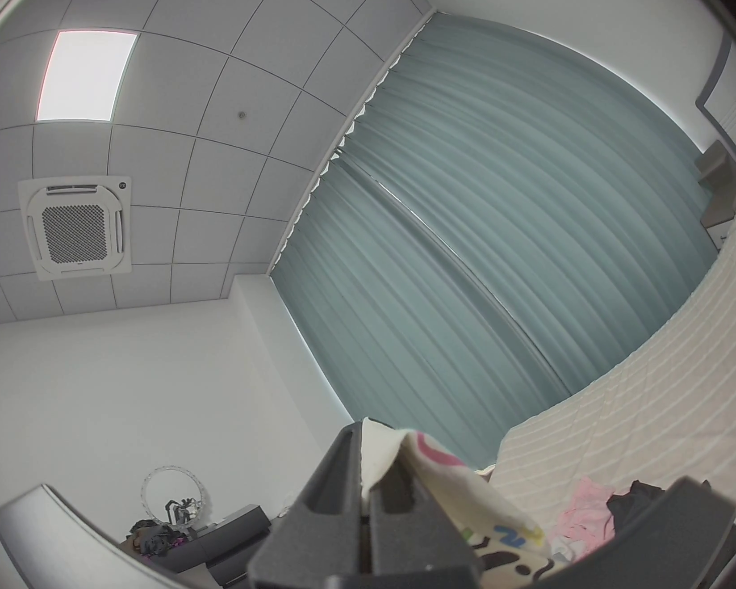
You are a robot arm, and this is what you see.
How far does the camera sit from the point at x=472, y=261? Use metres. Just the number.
1.377
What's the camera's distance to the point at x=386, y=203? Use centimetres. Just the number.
171.7
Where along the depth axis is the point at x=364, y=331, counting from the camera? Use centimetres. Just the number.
193.9
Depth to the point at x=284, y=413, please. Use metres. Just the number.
1.944
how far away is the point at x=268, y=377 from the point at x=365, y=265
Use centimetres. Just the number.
143.4
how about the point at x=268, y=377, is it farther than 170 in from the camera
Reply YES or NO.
NO.
